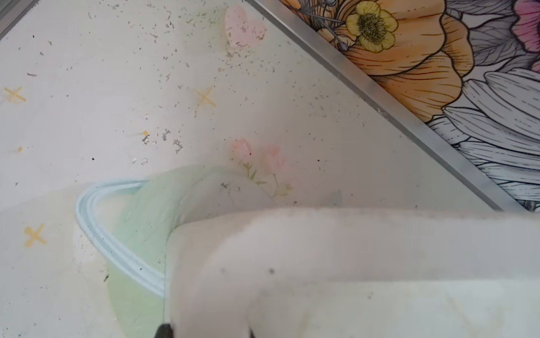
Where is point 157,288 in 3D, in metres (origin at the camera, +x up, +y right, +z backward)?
(-0.110, -0.112, -0.306)

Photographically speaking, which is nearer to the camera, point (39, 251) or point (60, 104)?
point (39, 251)

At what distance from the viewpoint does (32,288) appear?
270 mm

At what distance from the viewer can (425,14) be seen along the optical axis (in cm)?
34.3

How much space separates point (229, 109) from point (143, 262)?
17.6cm

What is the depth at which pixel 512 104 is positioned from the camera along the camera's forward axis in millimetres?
376

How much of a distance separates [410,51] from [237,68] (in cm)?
18.9

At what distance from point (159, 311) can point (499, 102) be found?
39.8cm

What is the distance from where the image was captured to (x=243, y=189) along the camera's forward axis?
34.8cm

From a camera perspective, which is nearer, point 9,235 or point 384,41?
point 9,235

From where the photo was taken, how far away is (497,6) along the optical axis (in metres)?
0.308

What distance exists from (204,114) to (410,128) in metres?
0.248

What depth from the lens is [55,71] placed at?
0.995 ft

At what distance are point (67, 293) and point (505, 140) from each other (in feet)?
1.615

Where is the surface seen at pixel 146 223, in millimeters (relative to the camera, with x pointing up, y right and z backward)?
(-52, -126, -311)

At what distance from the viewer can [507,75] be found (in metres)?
0.355

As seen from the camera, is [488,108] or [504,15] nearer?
[504,15]

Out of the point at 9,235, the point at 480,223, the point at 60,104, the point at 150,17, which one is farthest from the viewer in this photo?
the point at 150,17

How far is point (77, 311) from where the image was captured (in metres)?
0.281

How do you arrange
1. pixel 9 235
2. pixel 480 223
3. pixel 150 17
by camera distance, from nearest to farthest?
1. pixel 480 223
2. pixel 9 235
3. pixel 150 17

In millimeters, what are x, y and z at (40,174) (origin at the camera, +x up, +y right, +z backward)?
(-5, -229, -285)

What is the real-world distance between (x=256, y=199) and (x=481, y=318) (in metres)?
0.245

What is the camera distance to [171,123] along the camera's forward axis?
0.334 m
